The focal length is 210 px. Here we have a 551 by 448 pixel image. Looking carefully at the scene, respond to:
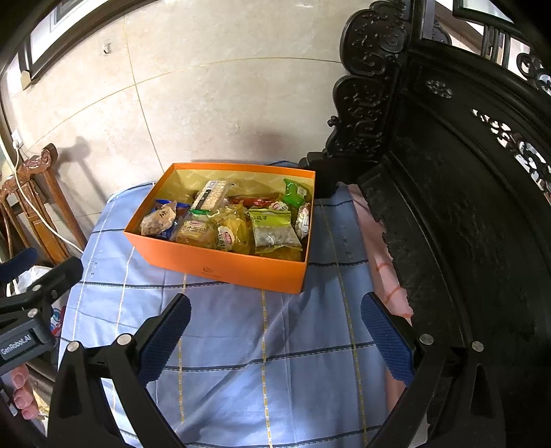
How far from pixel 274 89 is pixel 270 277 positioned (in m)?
0.37

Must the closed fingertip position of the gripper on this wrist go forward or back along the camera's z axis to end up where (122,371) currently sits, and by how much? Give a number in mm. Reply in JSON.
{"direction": "back", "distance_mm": 89}

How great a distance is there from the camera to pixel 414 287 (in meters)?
0.28

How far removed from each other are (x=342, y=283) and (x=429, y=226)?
0.19 meters

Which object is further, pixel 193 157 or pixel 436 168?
pixel 193 157

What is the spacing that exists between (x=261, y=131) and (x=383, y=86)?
289 mm

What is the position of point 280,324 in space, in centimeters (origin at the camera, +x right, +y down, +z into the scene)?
(0.9, 15.1, 32.2)

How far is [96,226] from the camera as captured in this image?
45.9 centimetres

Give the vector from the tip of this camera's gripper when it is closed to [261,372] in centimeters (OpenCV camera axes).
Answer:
(-2.1, 17.8, 14.3)

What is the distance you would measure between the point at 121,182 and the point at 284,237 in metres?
0.55

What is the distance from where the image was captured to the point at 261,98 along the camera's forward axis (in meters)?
0.39

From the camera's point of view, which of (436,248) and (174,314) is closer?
(174,314)

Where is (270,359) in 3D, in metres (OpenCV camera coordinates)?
(-0.006, 0.197, 0.286)

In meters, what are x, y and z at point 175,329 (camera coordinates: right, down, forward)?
(-0.043, 0.042, 0.078)

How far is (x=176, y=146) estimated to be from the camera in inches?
18.10

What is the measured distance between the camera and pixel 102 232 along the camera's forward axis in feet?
1.46

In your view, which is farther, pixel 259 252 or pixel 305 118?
pixel 305 118

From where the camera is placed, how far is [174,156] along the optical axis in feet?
1.58

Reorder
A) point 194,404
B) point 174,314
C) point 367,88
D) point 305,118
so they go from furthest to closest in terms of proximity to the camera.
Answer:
point 305,118 > point 367,88 > point 194,404 > point 174,314

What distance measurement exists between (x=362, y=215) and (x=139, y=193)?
604 millimetres

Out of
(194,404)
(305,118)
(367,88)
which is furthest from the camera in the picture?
(305,118)

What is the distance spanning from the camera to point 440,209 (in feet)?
0.85

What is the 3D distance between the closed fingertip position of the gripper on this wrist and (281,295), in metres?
0.24

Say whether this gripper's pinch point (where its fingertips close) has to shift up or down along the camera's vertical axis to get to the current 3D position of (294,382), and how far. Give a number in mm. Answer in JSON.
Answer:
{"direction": "down", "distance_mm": 192}

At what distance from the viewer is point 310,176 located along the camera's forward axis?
398 millimetres

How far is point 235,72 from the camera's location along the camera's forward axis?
0.34 meters

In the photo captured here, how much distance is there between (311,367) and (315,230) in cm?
26.9
